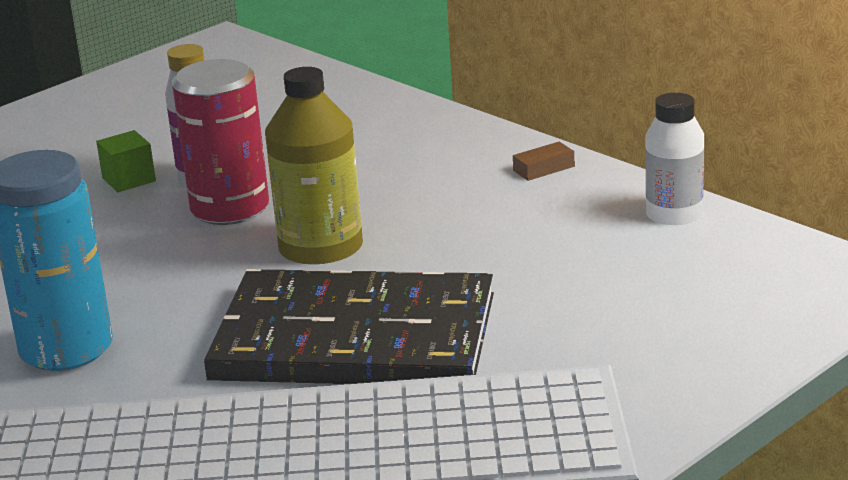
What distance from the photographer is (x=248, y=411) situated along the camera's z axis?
116.6 centimetres

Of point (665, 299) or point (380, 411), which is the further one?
point (665, 299)

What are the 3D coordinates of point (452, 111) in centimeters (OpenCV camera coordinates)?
(2.6, -11.7, 161.1)

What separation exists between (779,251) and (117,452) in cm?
52.9

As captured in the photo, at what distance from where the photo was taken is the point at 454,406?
1156 mm

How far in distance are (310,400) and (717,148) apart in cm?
82.0

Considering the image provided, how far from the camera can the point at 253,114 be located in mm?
1412

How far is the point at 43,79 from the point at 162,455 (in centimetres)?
216.9

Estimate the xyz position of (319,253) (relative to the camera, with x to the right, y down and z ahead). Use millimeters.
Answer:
(-81, 10, 1368)

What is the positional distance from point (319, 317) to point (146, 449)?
18.5 centimetres

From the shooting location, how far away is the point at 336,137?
133.2cm

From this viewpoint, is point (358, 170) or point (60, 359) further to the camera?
point (358, 170)

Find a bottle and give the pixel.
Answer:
(313, 173)

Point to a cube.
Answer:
(126, 161)

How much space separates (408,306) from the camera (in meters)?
1.274

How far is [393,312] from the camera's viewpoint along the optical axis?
1.268m

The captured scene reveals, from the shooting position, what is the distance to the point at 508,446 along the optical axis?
1.112m

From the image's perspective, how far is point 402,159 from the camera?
1529 mm
